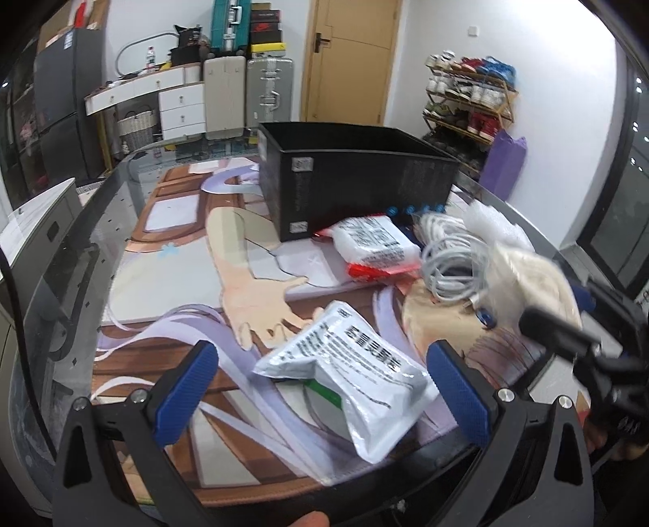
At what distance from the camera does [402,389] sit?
10.5cm

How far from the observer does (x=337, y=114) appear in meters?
2.206

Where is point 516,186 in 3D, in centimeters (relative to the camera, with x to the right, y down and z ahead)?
(128.5, -55.6, 123.0)

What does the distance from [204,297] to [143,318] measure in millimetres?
46

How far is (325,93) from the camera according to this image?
2007mm

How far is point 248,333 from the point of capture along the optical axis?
0.444 feet

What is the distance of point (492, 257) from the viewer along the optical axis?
0.354 ft

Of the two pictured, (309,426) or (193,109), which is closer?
(309,426)

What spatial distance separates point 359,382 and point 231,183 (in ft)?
0.850

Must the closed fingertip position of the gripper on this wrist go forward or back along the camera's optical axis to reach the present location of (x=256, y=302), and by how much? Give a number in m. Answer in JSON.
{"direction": "forward", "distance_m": 0.022}

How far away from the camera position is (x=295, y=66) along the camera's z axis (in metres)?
1.718

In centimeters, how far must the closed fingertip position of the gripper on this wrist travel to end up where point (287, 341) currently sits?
2.1

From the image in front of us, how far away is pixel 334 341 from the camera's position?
0.421 feet

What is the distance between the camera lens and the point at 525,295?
9.2 centimetres

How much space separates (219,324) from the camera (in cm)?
13.7

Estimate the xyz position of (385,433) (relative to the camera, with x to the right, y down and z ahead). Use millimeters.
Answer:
(26, 68, 85)

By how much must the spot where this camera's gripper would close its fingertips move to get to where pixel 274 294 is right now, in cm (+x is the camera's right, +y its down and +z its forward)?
(-3.2, -1.9, 2.9)

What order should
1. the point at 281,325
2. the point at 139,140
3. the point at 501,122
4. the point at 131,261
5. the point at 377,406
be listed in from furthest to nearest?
the point at 139,140 → the point at 501,122 → the point at 131,261 → the point at 281,325 → the point at 377,406

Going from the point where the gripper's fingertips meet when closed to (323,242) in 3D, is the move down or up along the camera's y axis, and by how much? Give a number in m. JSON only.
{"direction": "up", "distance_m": 0.057}

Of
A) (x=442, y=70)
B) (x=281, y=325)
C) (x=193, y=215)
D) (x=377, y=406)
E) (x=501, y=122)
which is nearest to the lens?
(x=377, y=406)

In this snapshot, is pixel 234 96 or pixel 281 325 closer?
pixel 281 325

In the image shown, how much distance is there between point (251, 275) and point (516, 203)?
1.794 m

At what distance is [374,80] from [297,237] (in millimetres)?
2716

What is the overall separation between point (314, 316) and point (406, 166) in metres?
0.142

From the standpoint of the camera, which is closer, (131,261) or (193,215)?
(131,261)

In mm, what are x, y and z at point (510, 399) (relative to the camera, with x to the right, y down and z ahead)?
(65, 45, 59)

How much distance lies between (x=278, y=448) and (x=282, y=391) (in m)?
0.030
